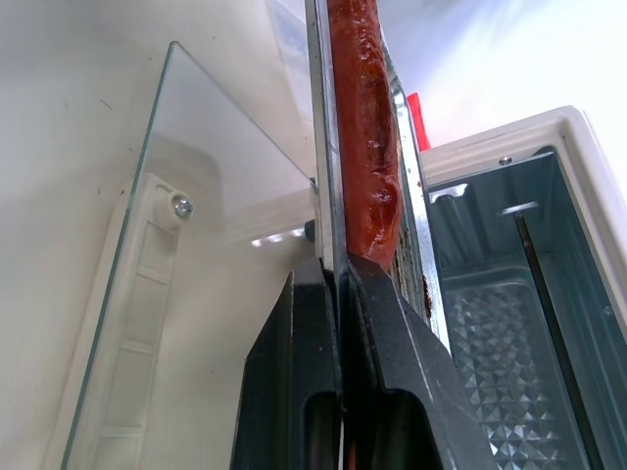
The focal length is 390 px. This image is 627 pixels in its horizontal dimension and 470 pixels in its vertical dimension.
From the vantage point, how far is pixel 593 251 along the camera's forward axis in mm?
212

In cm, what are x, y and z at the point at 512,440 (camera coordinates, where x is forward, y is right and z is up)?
(29.1, 15.5, -15.7)

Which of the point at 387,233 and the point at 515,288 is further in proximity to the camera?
the point at 515,288

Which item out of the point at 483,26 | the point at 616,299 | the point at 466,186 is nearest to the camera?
the point at 616,299

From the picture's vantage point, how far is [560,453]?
0.271 metres

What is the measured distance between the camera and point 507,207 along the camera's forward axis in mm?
289

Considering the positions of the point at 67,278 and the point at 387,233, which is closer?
the point at 387,233

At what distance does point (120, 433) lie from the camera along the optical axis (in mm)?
159

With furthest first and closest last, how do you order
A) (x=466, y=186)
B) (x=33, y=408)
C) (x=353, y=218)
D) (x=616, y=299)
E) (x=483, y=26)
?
1. (x=483, y=26)
2. (x=466, y=186)
3. (x=616, y=299)
4. (x=33, y=408)
5. (x=353, y=218)

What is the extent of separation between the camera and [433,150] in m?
0.280

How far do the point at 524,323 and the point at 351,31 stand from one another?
0.991 ft

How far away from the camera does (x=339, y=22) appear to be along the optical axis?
0.110 m

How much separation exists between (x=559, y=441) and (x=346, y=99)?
0.305m

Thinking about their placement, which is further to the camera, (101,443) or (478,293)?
(478,293)

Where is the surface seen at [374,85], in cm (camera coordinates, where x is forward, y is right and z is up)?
(10.5, 1.8, 4.0)

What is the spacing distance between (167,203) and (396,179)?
0.439 feet

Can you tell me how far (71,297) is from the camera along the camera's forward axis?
0.522 feet

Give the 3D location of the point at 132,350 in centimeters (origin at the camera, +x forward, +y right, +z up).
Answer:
(17.4, -8.0, -5.3)

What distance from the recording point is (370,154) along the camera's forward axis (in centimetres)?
9.9

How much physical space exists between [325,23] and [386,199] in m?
0.054

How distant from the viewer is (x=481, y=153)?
26.4 cm

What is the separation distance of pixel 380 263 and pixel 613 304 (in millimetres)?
178
